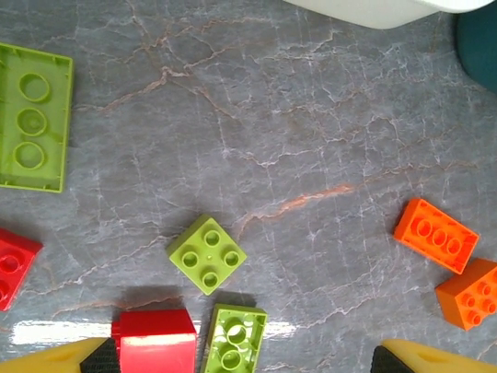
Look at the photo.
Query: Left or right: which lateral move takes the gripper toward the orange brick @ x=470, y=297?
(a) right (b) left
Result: (a)
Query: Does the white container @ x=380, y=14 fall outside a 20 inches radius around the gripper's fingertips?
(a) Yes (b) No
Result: (b)
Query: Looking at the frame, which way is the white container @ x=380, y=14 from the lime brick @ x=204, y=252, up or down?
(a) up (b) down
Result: (a)
